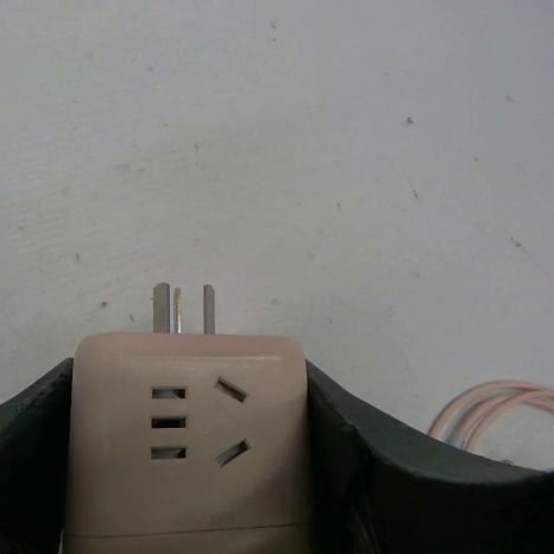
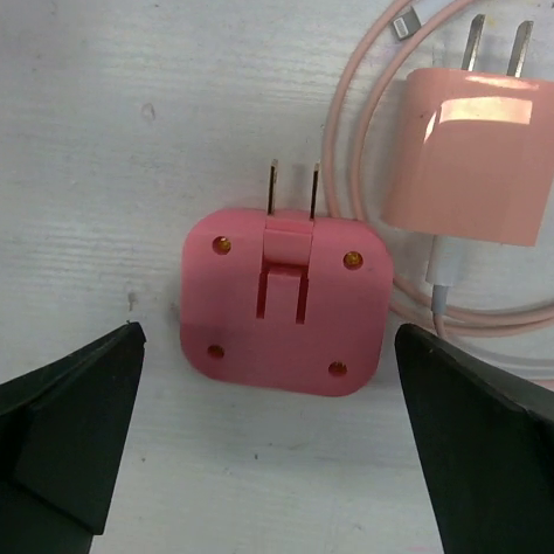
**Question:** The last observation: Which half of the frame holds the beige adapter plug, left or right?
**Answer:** right

